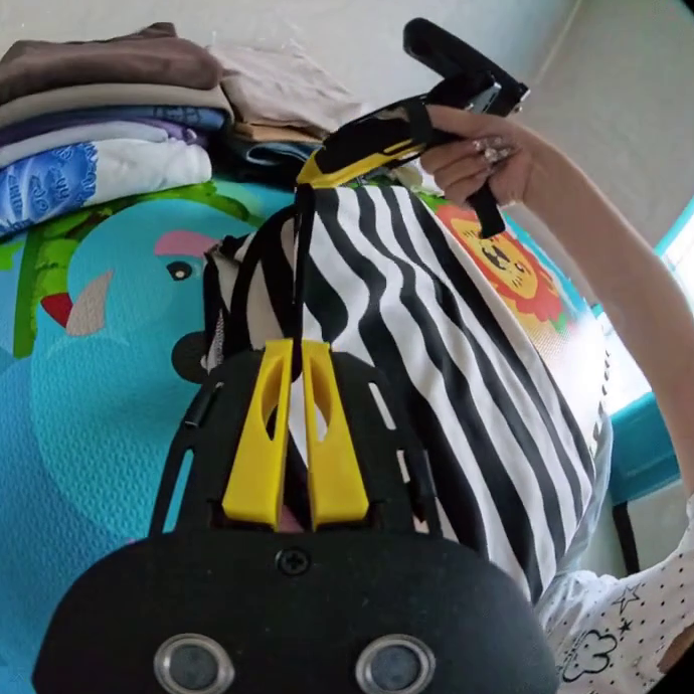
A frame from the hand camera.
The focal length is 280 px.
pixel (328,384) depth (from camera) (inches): 3.8
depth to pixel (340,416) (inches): 3.4
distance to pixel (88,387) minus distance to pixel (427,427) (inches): -3.8
